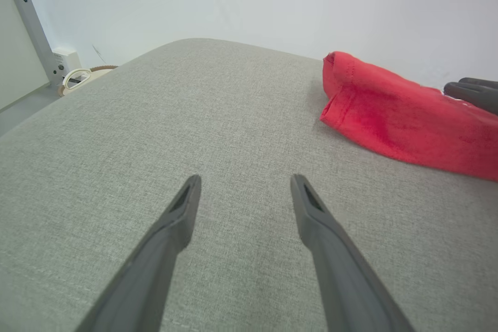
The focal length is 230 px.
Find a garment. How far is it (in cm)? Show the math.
Position in the image: (390, 120)
Edge pixels: (415, 164), (442, 93)
Apparent size = √((442 − 415)² + (164 − 93)²) = 76 px
Actual size ≈ 6.7 cm
Depth = focal length × actual size ÷ apparent size = 230 × 6.7 ÷ 76 = 20.3 cm
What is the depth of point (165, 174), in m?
0.184
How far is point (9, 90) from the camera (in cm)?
61.5
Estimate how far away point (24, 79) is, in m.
0.641
